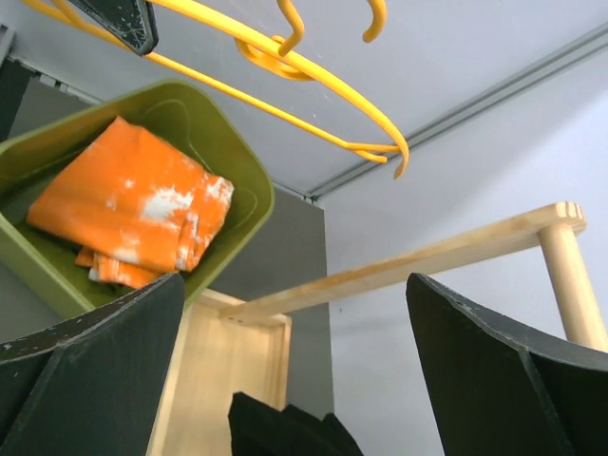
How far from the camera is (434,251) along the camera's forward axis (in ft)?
1.355

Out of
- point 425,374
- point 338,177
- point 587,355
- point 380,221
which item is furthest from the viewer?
point 338,177

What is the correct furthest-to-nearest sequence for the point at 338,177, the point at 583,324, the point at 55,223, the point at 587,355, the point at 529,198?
the point at 338,177 → the point at 529,198 → the point at 55,223 → the point at 583,324 → the point at 587,355

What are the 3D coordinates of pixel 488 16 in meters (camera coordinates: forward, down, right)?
(0.609, -0.355, 0.306)

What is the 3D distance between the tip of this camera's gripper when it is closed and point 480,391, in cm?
7.8

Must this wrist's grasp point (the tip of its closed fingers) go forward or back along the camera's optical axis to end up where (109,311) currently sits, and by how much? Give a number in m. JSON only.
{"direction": "back", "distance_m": 0.048}

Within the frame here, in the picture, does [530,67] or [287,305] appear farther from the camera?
[530,67]

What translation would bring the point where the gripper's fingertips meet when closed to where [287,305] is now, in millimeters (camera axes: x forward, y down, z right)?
(450, 99, -23)

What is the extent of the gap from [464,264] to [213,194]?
425 millimetres

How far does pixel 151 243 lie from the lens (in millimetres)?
525

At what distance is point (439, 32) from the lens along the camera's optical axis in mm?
632

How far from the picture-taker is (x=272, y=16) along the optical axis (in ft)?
1.974

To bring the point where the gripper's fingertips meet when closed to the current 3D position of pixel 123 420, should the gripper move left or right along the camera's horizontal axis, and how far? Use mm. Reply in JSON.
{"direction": "left", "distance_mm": 45}

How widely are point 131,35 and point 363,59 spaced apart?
21.55 inches

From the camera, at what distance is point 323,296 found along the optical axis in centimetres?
54.9

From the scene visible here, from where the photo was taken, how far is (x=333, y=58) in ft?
2.217

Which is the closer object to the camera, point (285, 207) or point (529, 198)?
point (529, 198)

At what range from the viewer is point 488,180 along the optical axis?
0.723 m

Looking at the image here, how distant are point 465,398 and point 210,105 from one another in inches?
24.91

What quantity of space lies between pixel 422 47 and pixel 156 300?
2.264 feet

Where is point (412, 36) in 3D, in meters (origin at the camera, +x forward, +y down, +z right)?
(0.639, -0.337, 0.189)

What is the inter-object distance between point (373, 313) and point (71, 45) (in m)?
0.779

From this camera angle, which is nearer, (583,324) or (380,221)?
(583,324)

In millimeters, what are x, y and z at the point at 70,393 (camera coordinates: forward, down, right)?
(76, 34, -48)

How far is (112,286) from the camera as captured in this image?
55.9 centimetres

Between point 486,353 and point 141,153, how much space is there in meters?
0.597

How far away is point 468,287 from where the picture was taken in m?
0.697
